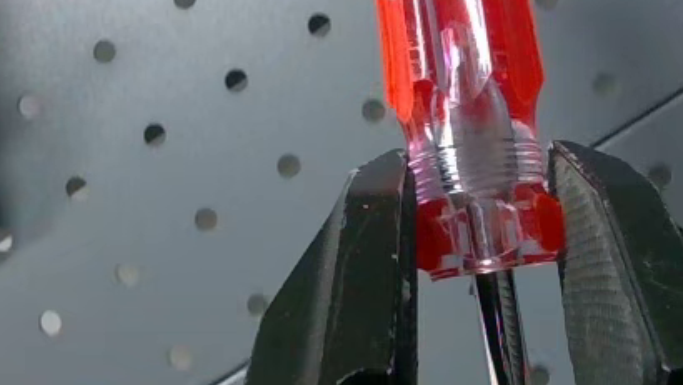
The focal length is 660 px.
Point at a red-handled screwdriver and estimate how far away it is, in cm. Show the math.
Location: (462, 59)
Edges: (402, 124), (534, 106)
Size in pixels = √((534 − 402)² + (124 − 106)²) = 133 px
Actual size ≈ 2.0 cm
Depth = focal length × actual size ÷ size in pixels = 660 × 2.0 ÷ 133 = 9.9 cm
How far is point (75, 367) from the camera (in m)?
0.20
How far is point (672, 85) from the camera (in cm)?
18.4
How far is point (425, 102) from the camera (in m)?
0.10
